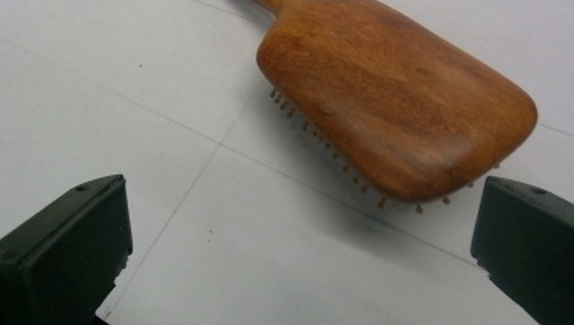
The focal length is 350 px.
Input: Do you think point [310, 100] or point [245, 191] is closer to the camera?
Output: Point [310, 100]
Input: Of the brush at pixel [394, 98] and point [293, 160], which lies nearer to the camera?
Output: The brush at pixel [394, 98]
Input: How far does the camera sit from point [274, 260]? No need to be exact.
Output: About 18 centimetres
